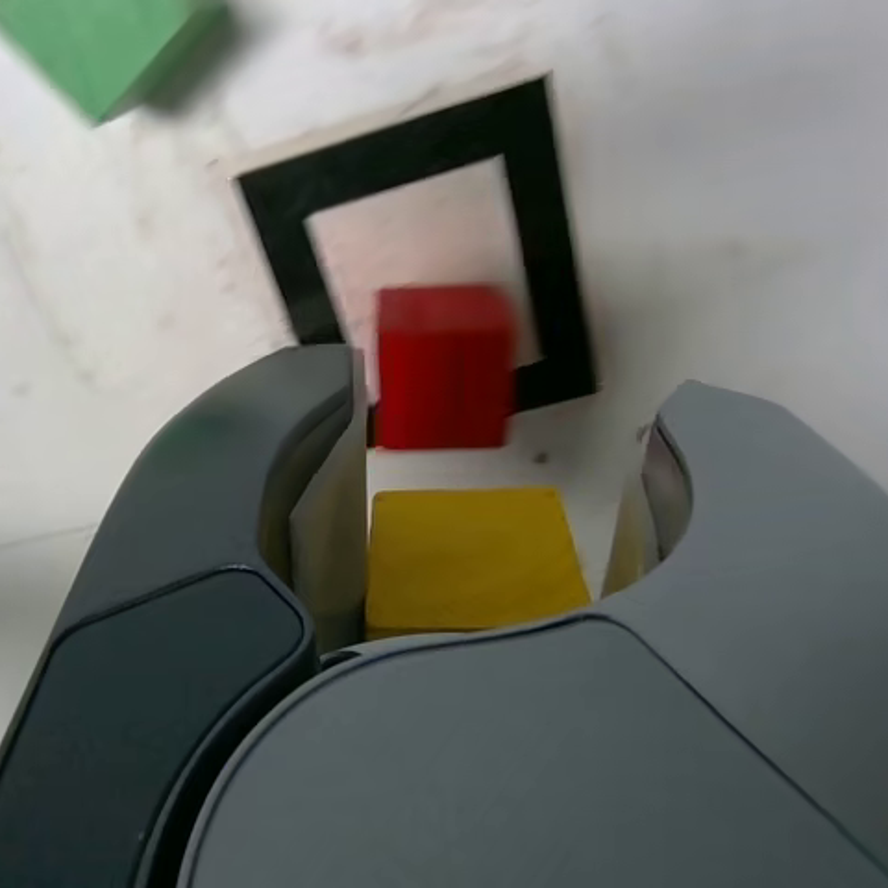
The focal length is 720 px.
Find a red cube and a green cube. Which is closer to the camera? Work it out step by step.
Red cube: at (443, 363), depth ≈ 20.8 cm
Green cube: at (102, 41), depth ≈ 16.7 cm
Depths: 16.7 < 20.8
Closer: green cube
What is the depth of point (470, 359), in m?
0.207
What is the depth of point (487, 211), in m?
0.223
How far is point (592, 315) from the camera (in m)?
0.240
